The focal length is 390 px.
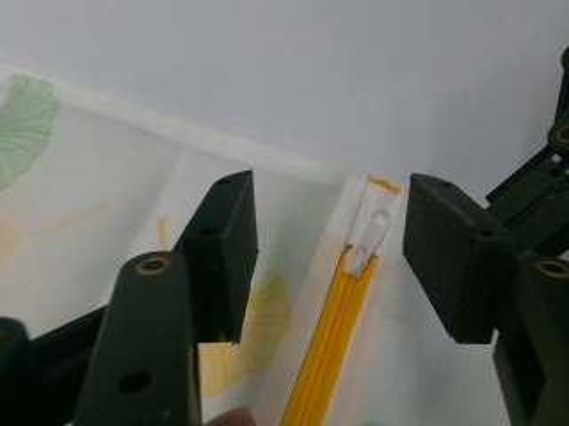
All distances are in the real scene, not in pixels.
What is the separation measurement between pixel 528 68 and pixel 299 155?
0.114m

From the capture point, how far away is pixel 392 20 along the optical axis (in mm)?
180

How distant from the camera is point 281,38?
177mm

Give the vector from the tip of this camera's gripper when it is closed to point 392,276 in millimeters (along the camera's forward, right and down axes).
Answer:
(21, 21, 20)

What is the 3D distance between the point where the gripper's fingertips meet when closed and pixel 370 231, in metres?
0.031

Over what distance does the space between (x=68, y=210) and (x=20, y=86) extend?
6.5 centimetres

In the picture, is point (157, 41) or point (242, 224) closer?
point (242, 224)

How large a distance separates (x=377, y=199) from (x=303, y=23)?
0.096 m

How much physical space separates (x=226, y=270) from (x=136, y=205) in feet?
0.263

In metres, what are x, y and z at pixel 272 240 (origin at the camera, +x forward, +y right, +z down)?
(0.138, -0.004, 0.010)

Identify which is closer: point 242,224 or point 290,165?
point 242,224

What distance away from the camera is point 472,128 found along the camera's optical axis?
0.155 metres

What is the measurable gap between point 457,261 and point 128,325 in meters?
0.062

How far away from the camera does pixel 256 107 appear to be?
16.1 cm

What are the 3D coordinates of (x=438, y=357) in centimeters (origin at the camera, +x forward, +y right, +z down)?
(12.2, 5.0, 4.7)

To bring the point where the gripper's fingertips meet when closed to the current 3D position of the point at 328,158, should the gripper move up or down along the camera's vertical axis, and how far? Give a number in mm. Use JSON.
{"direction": "up", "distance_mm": 23}

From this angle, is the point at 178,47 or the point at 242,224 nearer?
the point at 242,224

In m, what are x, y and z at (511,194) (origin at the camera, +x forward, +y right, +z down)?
(0.109, 0.067, -0.005)

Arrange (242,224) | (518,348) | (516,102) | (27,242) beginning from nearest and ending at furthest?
(518,348) → (242,224) → (27,242) → (516,102)

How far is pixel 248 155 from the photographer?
0.152 metres

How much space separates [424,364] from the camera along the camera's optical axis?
4.77 inches

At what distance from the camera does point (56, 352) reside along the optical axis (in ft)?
0.216

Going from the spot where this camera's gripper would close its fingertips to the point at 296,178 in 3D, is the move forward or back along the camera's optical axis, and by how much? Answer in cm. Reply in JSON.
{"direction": "forward", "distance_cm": 3.6}

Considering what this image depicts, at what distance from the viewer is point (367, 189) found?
14.4 centimetres

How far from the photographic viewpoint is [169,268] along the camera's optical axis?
0.073m

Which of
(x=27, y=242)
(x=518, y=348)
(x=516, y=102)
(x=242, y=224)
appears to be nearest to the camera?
(x=518, y=348)

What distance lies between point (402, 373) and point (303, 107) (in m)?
0.108
